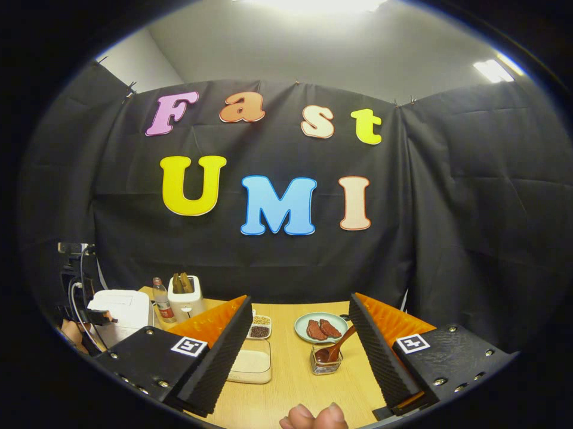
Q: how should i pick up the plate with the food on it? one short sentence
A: grip it by the rim and keep it level so the food doesn't slide off.
Q: How much distance separates the camera from the spot @ x=162, y=305? Use a full sentence.
A: The camera sees the spot @ x=162, y=305 at a depth of 0.490m.
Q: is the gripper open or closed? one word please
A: open
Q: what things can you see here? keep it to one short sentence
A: there's a wooden table with a plate of meat, a small clear container, a tray, a bottle and a white container, plus colorful letters on a black curtain.
Q: Is the square black-and-white marker tag @ x=189, y=345 or the spot at x=404, y=266 the nearer one? Use a full sentence.
A: Comparing how far the square black-and-white marker tag @ x=189, y=345 and the spot at x=404, y=266 are from the camera, the nearer is the square black-and-white marker tag @ x=189, y=345.
